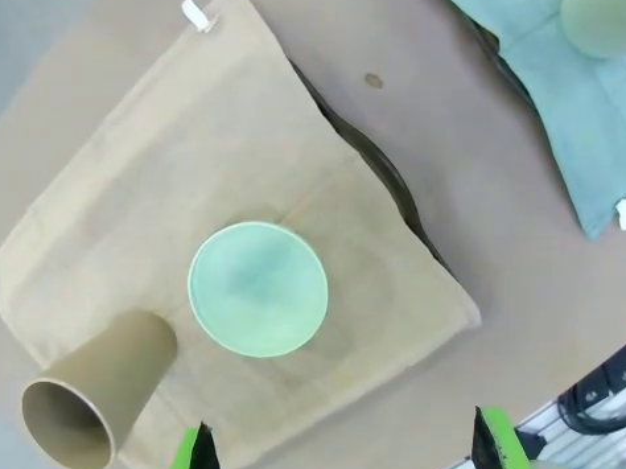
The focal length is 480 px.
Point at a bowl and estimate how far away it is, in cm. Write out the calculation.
Position in the image: (256, 287)
Edge pixels: (188, 289), (328, 289)
Apparent span = 328 - 188 = 140 px
Actual span ~ 11.5 cm
Distance = focal length * actual span / apparent span = 480 * 11.5 / 140 = 39.4 cm
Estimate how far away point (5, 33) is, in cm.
121.7
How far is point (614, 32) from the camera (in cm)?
26.0
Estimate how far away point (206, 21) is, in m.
0.368
